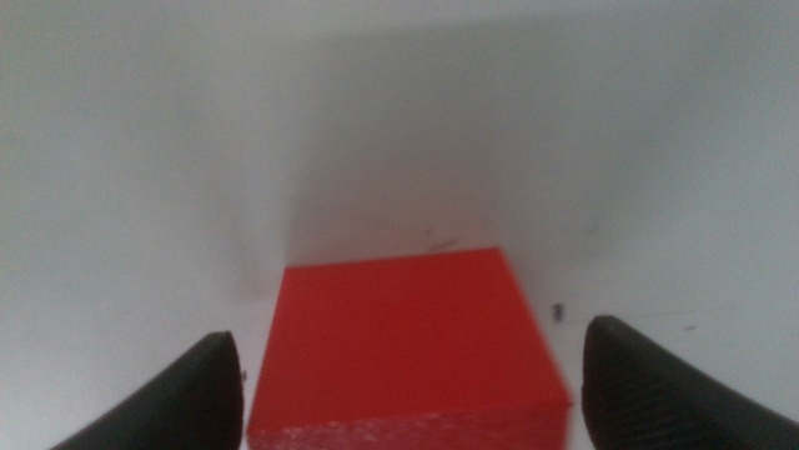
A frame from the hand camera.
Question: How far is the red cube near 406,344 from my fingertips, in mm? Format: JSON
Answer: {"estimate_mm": 15}

